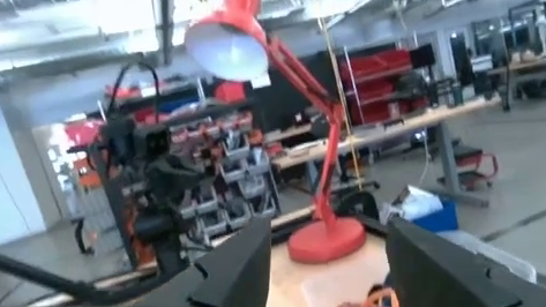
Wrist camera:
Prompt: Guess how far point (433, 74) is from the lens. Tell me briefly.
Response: That's 4.58 m.

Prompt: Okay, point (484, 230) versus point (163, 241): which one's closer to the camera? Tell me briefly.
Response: Point (163, 241) is in front.

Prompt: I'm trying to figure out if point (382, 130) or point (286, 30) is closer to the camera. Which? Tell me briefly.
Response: The nearer one is point (382, 130).

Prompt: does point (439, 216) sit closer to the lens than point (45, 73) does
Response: yes

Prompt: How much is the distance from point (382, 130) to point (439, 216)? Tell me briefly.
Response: Approximately 0.68 m.

